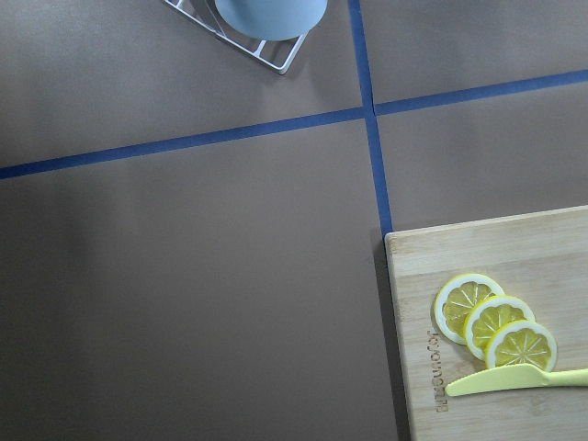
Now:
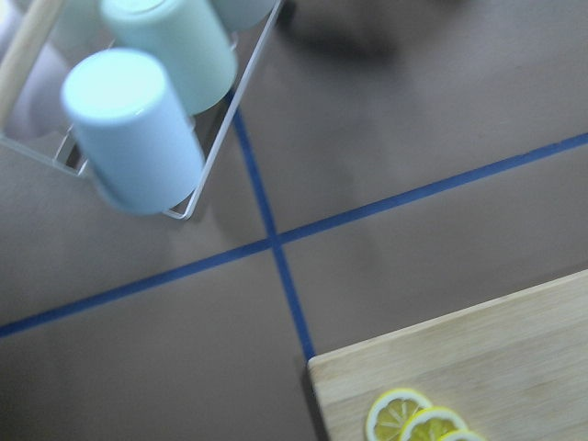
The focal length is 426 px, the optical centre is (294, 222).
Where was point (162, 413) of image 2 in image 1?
[232, 262]
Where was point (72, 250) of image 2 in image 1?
[160, 89]
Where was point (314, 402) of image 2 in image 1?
[384, 276]
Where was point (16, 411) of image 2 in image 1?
[91, 238]
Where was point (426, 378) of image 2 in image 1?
[504, 267]
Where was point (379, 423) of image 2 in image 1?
[449, 301]
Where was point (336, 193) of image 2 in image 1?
[443, 70]
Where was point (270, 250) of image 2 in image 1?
[363, 120]
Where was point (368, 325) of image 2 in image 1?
[452, 210]
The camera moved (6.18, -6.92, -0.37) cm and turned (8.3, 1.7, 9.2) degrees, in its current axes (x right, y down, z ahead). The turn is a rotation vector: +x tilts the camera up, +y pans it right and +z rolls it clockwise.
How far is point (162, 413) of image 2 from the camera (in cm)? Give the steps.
Same point in image 1: (232, 262)
Lens distortion: small
Corrected for the turn = (232, 262) rotated by (-8.3, -1.7, -9.2) degrees = (230, 336)
Shift in y = 336 - 413 = -77 px
Pixels from centre = 336 - 222 = 114 px
Depth = (focal length * move down - pixels from centre * move ahead) / shift = (426 * (-6.92) - 114 * (-0.37)) / (-77) = (-2947.92 - (-42.18)) / (-77) = -2905.74 / (-77) = 37.7 cm
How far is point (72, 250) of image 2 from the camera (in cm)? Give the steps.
Same point in image 1: (160, 89)
Lens distortion: small
Corrected for the turn = (160, 89) rotated by (-8.3, -1.7, -9.2) degrees = (136, 176)
Shift in y = 176 - 250 = -74 px
Pixels from centre = 176 - 222 = -46 px
Depth = (focal length * move down - pixels from centre * move ahead) / shift = (426 * (-6.92) - (-46) * (-0.37)) / (-74) = (-2947.92 - 17.02) / (-74) = -2964.94 / (-74) = 40.1 cm
